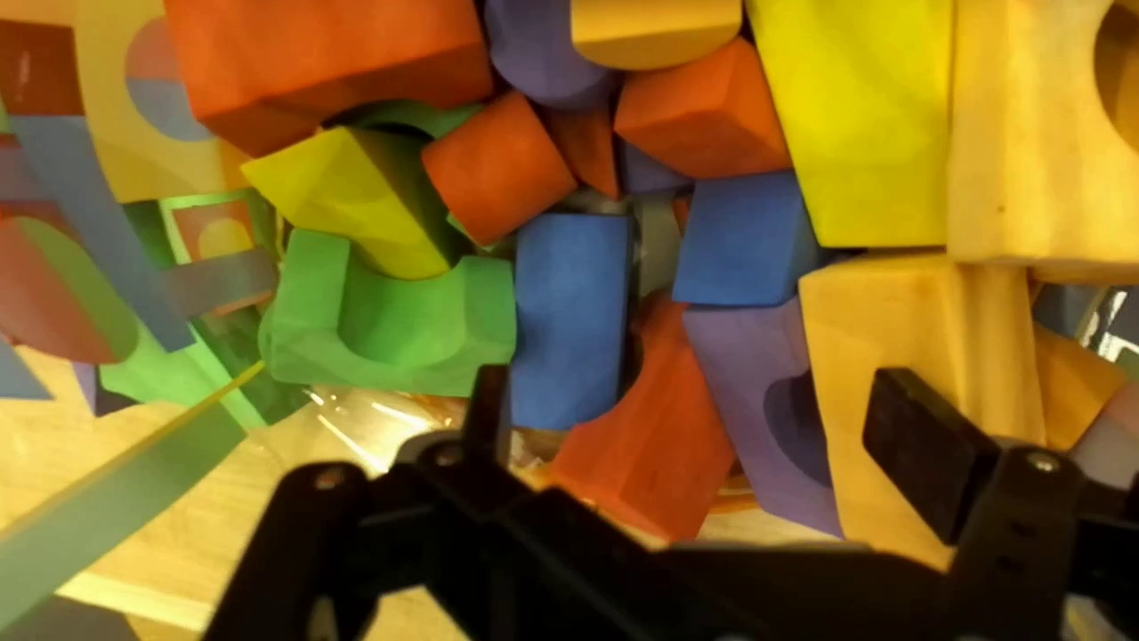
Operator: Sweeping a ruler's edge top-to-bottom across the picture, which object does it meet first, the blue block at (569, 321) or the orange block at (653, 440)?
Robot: the blue block
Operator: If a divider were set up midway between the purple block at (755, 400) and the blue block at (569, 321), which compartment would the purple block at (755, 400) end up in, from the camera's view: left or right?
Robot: right
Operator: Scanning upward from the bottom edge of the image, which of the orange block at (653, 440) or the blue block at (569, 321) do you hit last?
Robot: the blue block
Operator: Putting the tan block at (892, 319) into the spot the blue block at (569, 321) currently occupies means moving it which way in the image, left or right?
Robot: left
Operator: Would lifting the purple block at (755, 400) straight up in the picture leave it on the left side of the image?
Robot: no
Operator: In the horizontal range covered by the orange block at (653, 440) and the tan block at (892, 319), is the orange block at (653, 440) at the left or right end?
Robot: left
